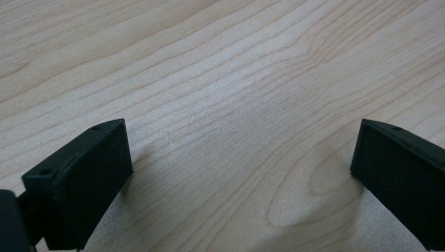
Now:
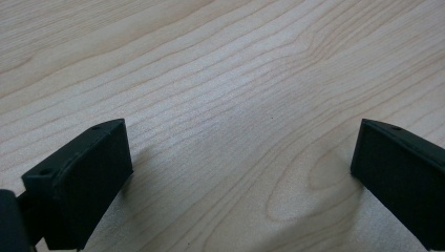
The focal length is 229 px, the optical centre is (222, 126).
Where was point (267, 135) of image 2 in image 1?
[267, 140]
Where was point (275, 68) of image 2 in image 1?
[275, 72]
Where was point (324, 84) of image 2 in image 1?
[325, 88]
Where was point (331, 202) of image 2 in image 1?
[332, 207]
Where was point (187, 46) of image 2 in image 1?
[186, 50]
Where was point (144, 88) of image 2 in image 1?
[143, 93]
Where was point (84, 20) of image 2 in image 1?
[81, 24]
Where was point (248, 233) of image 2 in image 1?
[249, 240]
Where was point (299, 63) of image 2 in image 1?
[299, 66]
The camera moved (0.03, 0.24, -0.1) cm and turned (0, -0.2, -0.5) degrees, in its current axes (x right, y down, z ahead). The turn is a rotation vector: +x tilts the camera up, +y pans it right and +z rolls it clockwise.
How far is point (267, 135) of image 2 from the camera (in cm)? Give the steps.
Match in image 1: (267, 140)
Lens distortion: small
With the camera's turn undone = (267, 140) rotated by (0, 0.2, 0.5) degrees = (268, 140)
Parallax in y = 140 - 135 = 5 px, too small to triangulate
Depth by eye: about 10.3 cm
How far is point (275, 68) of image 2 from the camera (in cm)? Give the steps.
Match in image 1: (275, 72)
Lens distortion: small
With the camera's turn undone = (275, 72) rotated by (0, 0.2, 0.5) degrees = (276, 72)
Parallax in y = 72 - 68 = 4 px, too small to triangulate
Depth by eye: about 11.8 cm
